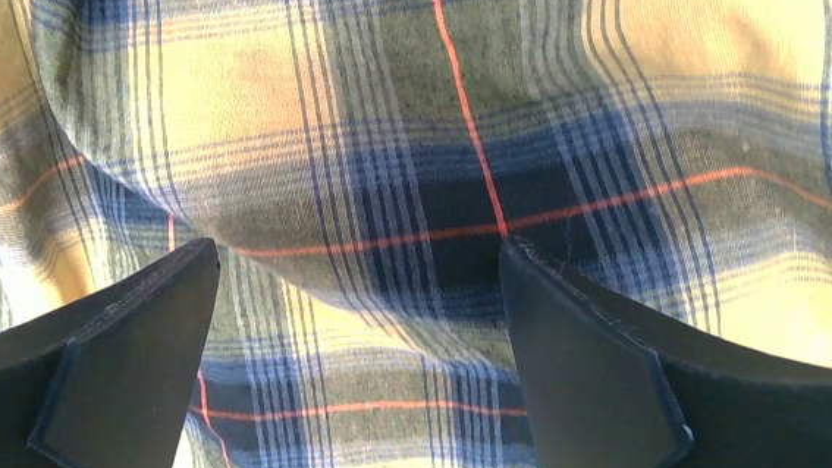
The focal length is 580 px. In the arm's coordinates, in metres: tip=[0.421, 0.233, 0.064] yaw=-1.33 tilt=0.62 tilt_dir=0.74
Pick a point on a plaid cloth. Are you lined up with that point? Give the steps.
Plaid cloth: at (377, 68)
Going straight down, the gripper lands at: (373, 230)
Offset right in the image ≈ -0.005 m
Offset up in the image ≈ 0.042 m
Image right, in the arm's axes = (cos(yaw), sin(yaw)) = (cos(-1.33), sin(-1.33)) = (0.238, -0.971)
Image up, in the arm's axes = (-sin(yaw), cos(yaw)) = (0.971, 0.238)
Move = offset right × image right + offset up × image up = -0.005 × (0.238, -0.971) + 0.042 × (0.971, 0.238) = (0.040, 0.015) m
Target = tip + move = (0.421, 0.233) + (0.040, 0.015) = (0.461, 0.248) m
Distance to move = √(0.040² + 0.015²) = 0.043 m
Lined up (within 0.02 m)? 0.043 ≥ 0.02, so no
